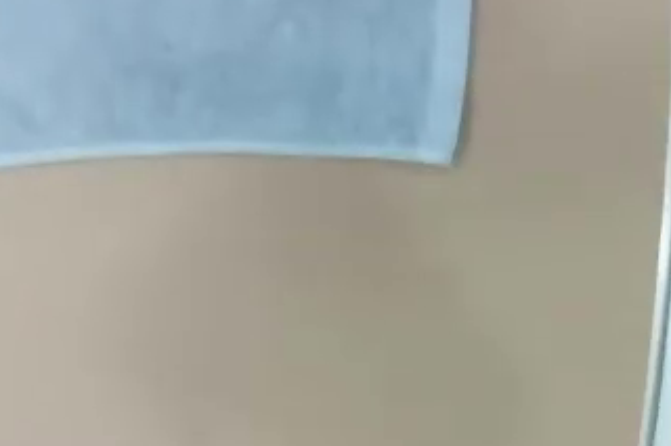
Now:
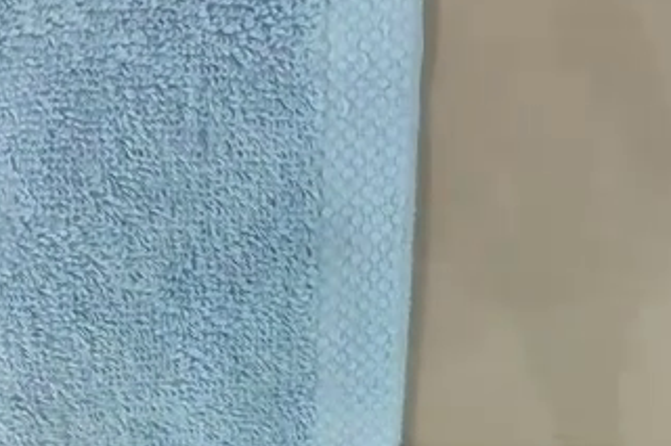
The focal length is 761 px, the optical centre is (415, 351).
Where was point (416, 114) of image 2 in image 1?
out of view
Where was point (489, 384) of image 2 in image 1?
[505, 51]
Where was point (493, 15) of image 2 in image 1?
out of view
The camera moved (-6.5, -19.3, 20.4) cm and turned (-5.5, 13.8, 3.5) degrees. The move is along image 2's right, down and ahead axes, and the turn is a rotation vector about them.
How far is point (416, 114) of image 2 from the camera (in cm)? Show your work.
Same point in image 1: out of view, so can't triangulate
Depth ≈ 12.9 cm
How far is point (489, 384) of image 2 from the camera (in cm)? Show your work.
Same point in image 1: (505, 51)
Lens distortion: too large to triangulate
Depth ≈ 14.5 cm
